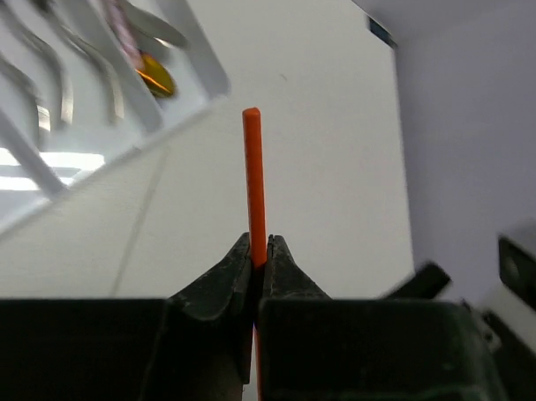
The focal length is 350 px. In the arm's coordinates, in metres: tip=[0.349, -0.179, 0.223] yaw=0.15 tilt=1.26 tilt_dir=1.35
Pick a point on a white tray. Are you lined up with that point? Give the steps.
White tray: at (33, 177)
Going straight down, the gripper lands at: (84, 257)
Gap right in the picture ≈ -0.045 m
Gap up in the picture ≈ 0.058 m
Picture right, in the arm's axes = (cos(yaw), sin(yaw)) = (cos(0.15), sin(0.15)) = (0.989, 0.149)
Picture up, in the arm's axes = (-sin(yaw), cos(yaw)) = (-0.149, 0.989)
Move = gap right · picture right + gap up · picture up = -0.045 · (0.989, 0.149) + 0.058 · (-0.149, 0.989) = (-0.053, 0.051) m
Goal = tip + move = (0.349, -0.179) + (-0.053, 0.051) = (0.296, -0.128) m
Length of the move = √((-0.053)² + 0.051²) = 0.074 m
Lined up (within 0.02 m)? 0.074 ≥ 0.02, so no
